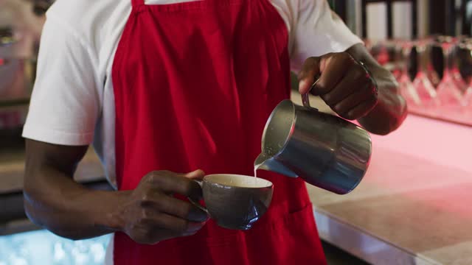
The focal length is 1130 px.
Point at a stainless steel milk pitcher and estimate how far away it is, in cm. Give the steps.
Pixel: (315, 147)
Opposite edges: (265, 129), (368, 165)
Apparent span = sqrt((368 - 265)^2 + (165 - 129)^2) = 109 px
Actual span ≈ 14.2 cm
Depth = focal length * actual span / apparent span = 1130 * 14.2 / 109 = 147.2 cm
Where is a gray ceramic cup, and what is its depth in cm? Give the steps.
Pixel: (236, 199)
Opposite edges: (203, 196), (270, 202)
Apparent span = sqrt((270 - 203)^2 + (202 - 196)^2) = 67 px
Actual span ≈ 8.2 cm
Depth = focal length * actual span / apparent span = 1130 * 8.2 / 67 = 138.3 cm
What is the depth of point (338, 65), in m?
1.47
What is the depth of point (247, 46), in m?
1.64
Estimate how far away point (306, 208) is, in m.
1.71
